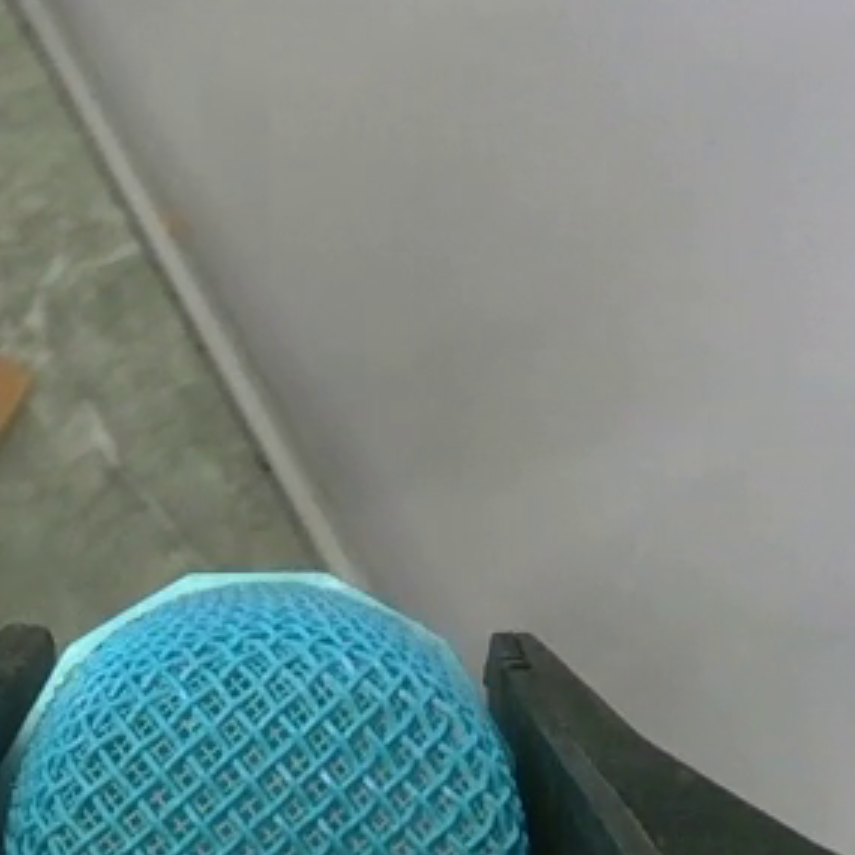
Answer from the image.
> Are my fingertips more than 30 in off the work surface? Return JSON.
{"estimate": false}
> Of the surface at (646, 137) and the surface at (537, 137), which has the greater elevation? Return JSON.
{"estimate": "surface at (646, 137)"}
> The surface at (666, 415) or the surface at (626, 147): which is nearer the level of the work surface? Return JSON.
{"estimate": "surface at (666, 415)"}
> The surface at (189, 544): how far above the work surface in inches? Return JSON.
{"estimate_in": 0.0}
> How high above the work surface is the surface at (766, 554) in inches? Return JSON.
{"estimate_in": 7.8}
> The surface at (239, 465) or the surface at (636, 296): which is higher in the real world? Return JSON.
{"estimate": "surface at (636, 296)"}
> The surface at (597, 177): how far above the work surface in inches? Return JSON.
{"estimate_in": 8.8}
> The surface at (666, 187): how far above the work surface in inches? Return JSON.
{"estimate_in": 9.7}
